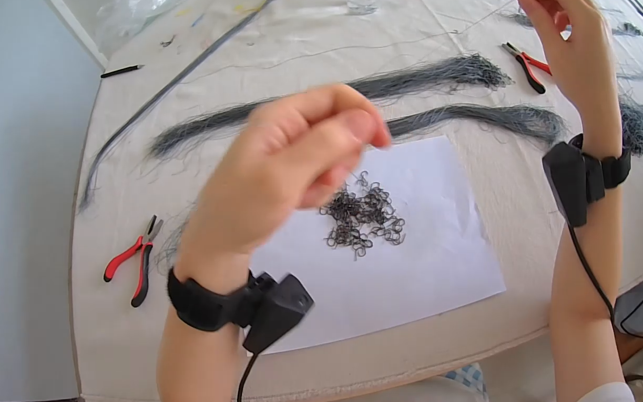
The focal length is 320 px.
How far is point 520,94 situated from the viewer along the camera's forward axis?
403 mm

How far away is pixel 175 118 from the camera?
0.452 m

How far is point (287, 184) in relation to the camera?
0.154 metres

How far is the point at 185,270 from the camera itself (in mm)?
184

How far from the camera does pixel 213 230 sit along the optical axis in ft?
0.541

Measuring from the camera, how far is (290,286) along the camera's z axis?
0.693 ft

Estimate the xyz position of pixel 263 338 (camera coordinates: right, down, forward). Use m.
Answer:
(-0.045, 0.103, 0.223)

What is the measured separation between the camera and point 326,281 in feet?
1.105

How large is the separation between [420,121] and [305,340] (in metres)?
0.306

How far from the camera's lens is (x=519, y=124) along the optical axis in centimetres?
38.4

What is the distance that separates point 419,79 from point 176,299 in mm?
413

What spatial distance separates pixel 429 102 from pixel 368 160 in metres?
0.130

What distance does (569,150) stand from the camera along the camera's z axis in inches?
7.54

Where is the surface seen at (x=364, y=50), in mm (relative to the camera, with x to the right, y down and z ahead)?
(66, -238, 464)

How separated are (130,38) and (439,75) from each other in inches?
25.67

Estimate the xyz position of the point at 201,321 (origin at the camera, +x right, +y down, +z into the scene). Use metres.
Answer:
(-0.079, 0.078, 0.190)

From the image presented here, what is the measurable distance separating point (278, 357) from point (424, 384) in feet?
0.782
